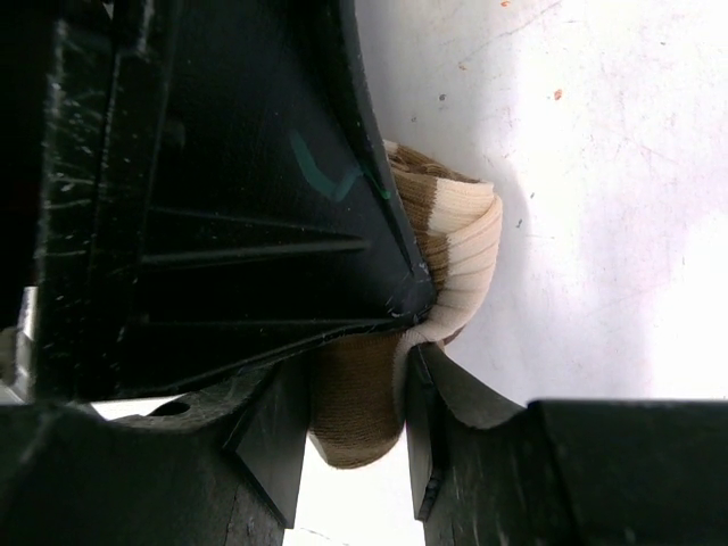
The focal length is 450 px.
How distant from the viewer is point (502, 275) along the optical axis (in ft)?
0.51

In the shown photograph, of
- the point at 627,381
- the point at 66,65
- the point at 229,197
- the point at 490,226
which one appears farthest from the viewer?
the point at 627,381

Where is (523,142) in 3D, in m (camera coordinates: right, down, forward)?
(0.044, -0.038, 0.131)

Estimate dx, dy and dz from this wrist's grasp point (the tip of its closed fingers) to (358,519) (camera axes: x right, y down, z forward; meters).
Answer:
(-0.003, 0.120, 0.099)

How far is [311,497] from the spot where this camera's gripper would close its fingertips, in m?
0.14

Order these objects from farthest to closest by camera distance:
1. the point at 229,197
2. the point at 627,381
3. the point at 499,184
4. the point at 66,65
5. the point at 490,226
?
the point at 627,381 → the point at 499,184 → the point at 490,226 → the point at 229,197 → the point at 66,65

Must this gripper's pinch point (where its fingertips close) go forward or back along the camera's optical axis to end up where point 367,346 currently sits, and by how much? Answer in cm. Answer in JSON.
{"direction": "back", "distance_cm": 3.4}

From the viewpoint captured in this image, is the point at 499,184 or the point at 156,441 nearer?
the point at 156,441

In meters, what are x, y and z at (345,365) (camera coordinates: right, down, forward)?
(-0.007, 0.025, 0.117)

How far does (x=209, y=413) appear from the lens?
71 mm

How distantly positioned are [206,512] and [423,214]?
0.251 ft

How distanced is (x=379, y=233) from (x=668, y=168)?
9.5 cm

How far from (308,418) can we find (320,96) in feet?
0.29

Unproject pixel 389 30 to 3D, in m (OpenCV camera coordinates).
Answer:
(0.004, -0.065, 0.120)

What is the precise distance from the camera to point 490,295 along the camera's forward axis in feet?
0.53

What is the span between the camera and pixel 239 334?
81mm

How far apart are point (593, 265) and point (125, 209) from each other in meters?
0.14

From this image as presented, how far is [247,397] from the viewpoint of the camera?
0.08 metres

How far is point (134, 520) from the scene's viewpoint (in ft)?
0.14

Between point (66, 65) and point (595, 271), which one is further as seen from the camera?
point (595, 271)

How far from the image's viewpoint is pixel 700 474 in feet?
0.10

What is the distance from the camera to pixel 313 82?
0.07m

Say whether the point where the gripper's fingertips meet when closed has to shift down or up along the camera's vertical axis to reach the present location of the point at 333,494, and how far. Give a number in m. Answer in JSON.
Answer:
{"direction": "down", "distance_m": 0.101}

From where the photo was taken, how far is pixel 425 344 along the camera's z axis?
0.379ft

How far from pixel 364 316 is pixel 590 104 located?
0.09m

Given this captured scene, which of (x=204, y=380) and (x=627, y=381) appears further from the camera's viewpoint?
(x=627, y=381)

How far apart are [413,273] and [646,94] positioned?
0.269 ft
